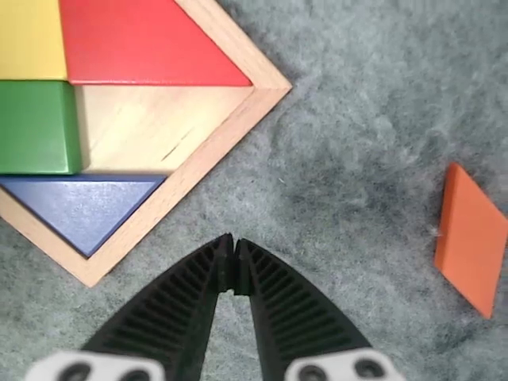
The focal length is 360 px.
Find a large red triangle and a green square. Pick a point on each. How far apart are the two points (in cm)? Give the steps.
Large red triangle: pixel (119, 41), depth ≈ 13.0 cm
Green square: pixel (40, 128), depth ≈ 13.7 cm
Difference across the image ≈ 4.5 cm
Depth difference = 13.7 − 13.0 = 0.7 cm
Straight-line distance = √(difference across the image² + depth difference²) = √(4.5² + 0.7²) = 4.6 cm
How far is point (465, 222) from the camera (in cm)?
15.0
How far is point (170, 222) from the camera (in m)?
0.157
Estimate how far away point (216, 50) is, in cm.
13.2
